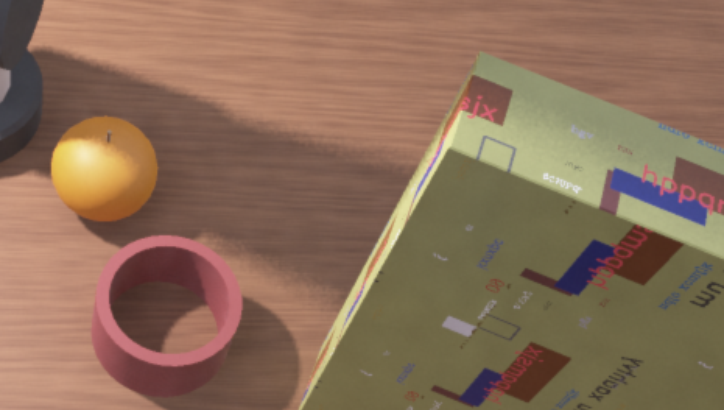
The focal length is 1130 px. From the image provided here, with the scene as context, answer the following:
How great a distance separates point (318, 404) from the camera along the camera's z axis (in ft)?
2.293

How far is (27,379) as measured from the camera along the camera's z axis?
69.7cm

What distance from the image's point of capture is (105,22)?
0.866m

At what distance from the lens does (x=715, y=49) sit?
3.363ft

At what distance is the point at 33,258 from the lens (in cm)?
74.3

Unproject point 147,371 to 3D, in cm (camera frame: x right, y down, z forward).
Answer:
(-13.1, 10.2, 68.4)

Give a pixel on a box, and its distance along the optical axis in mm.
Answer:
[575, 298], 537 mm

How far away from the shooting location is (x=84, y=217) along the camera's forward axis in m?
0.754

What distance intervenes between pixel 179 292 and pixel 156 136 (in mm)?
129

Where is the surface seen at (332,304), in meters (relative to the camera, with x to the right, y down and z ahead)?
(-0.021, 0.069, 0.784)

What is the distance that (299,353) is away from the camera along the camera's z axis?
0.758 m

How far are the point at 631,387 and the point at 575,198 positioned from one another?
143mm

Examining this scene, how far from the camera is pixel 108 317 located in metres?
0.682
